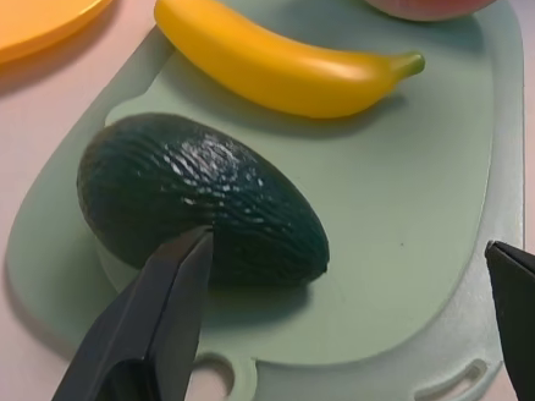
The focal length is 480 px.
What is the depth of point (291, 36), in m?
0.286
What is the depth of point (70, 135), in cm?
24.3
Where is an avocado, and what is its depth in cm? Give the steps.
Location: (207, 198)
Endpoints: (77, 174), (323, 227)
Span in the image = sqrt((323 - 77)^2 + (227 - 174)^2) = 252 px
Real span ≈ 8.7 cm
Depth = focal length * real span / span in the image = 480 * 8.7 / 252 = 16.6 cm
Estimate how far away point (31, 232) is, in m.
0.211
